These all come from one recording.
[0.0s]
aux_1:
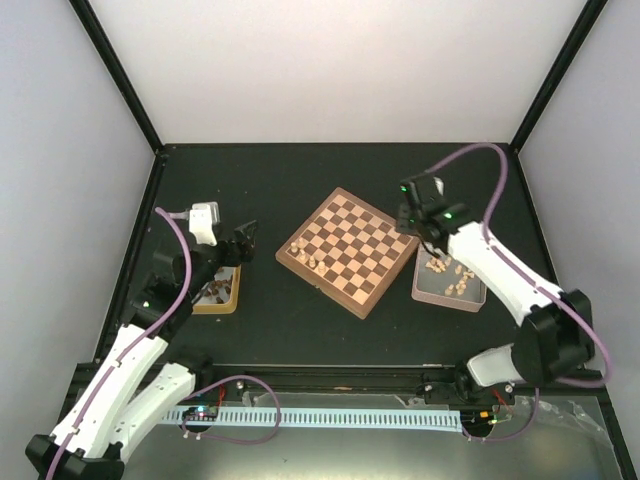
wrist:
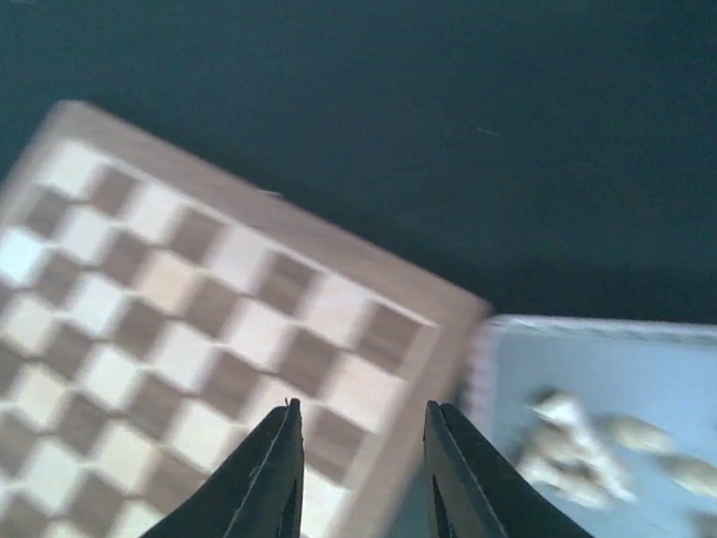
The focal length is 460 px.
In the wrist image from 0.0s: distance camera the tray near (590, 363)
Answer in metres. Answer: About 0.244 meters
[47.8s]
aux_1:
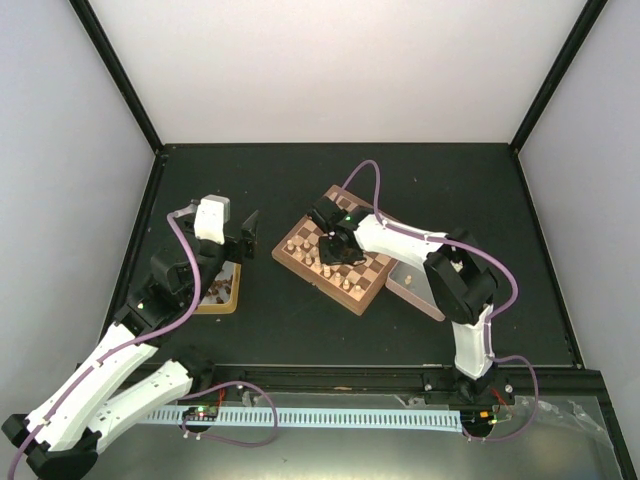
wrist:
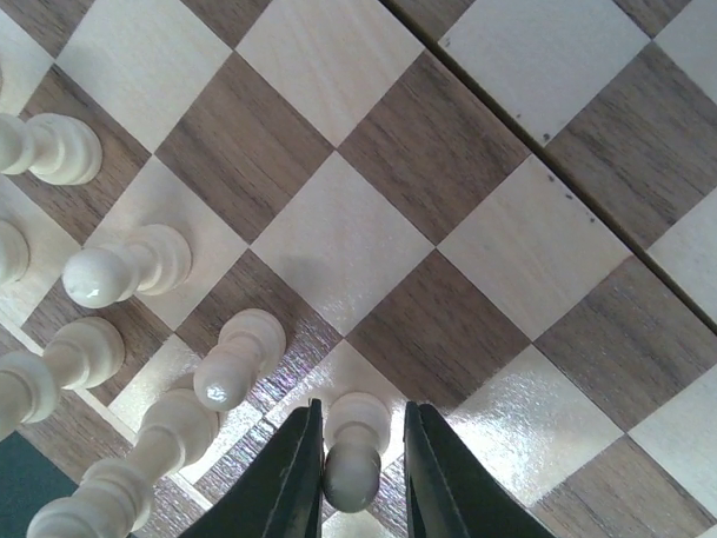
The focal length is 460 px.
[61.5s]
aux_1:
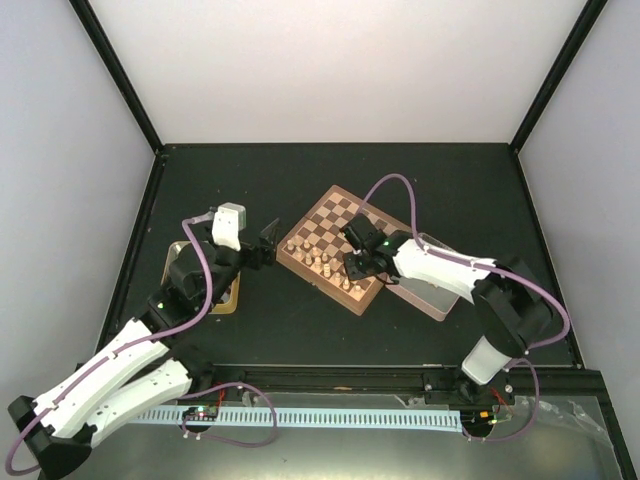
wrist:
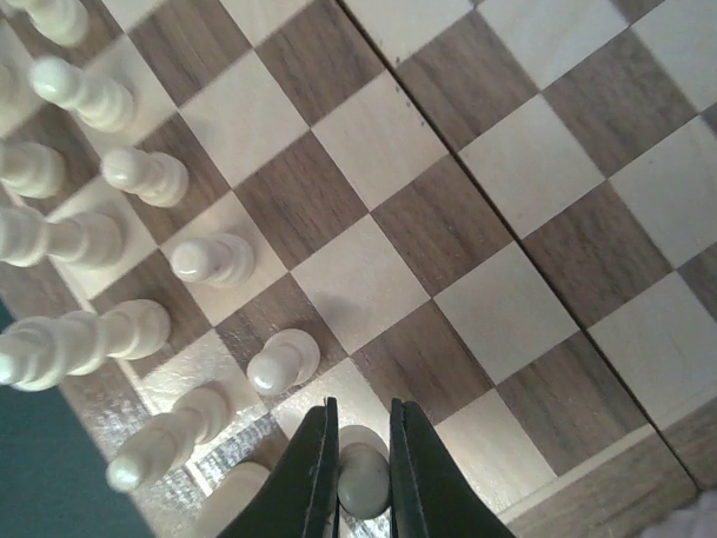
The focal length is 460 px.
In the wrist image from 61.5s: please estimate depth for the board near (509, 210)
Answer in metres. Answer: About 0.129 meters
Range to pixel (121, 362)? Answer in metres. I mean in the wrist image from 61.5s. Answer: About 0.142 meters
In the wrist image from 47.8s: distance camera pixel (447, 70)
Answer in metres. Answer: About 0.094 meters
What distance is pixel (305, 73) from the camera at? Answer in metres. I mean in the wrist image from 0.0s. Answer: About 0.302 meters
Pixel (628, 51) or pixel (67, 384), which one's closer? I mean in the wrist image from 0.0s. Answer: Pixel (67, 384)
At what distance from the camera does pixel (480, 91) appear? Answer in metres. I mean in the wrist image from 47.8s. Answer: About 0.094 meters
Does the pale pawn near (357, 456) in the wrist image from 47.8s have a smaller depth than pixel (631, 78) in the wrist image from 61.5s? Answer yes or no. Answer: Yes
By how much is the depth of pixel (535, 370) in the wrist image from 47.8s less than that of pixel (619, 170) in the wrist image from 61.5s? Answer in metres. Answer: 0.022 meters
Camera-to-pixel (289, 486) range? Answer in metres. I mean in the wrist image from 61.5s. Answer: About 0.061 meters
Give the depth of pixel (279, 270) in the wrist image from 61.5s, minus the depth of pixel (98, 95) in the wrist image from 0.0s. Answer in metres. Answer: -0.178 meters
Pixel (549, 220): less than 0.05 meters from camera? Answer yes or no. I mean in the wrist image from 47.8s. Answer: No
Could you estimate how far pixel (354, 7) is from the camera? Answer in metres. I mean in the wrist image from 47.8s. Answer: About 0.093 meters
